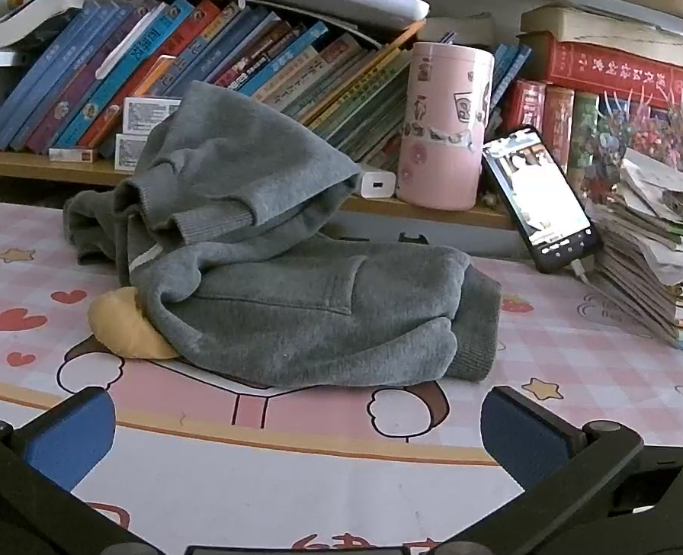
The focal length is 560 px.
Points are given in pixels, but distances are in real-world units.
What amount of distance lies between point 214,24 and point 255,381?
45.1 centimetres

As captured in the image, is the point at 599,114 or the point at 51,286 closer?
the point at 51,286

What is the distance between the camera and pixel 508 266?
0.544 metres

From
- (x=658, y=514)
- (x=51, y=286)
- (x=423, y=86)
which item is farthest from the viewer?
(x=423, y=86)

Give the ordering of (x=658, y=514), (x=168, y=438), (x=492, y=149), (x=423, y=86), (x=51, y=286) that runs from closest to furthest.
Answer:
1. (x=658, y=514)
2. (x=168, y=438)
3. (x=51, y=286)
4. (x=423, y=86)
5. (x=492, y=149)

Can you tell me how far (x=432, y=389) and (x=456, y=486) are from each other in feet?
0.266

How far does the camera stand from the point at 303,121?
59.9cm

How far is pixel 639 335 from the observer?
1.353 feet

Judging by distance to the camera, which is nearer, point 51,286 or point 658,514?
point 658,514

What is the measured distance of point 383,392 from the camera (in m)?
0.299

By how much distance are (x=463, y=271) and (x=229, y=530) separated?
222 millimetres

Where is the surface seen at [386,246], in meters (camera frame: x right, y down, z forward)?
(0.031, -0.022, 0.400)

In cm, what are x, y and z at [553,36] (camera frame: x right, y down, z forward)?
(25.0, -27.4, 58.6)

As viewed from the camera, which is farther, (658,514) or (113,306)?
(113,306)

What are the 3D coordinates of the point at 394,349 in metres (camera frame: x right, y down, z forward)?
(0.028, 0.037, 0.293)

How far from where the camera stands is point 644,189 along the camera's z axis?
476mm

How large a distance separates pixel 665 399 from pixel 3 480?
14.12 inches

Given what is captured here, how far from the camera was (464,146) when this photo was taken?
537mm

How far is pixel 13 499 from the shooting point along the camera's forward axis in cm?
6.1

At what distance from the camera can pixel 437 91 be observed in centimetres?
52.0

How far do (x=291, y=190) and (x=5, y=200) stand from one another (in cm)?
40.5

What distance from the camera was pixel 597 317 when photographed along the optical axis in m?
0.439

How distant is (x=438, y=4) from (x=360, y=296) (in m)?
0.510
